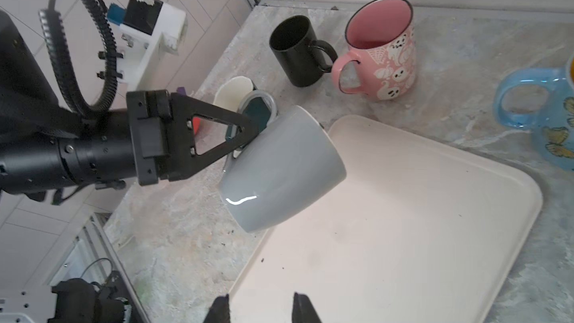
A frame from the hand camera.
From the camera's view, if a tape measure were pulled out from the gripper to reach the handle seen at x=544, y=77, which way would it extend, left or right? -> Right
Which side should I shove the handle from, left or right, so it slides out of the frame across the more distant side edge? -> Right
Tapping the beige tray seen at x=400, y=251 on its right edge sends it which way, toward the centre or away from the centre of the image? -> Toward the centre
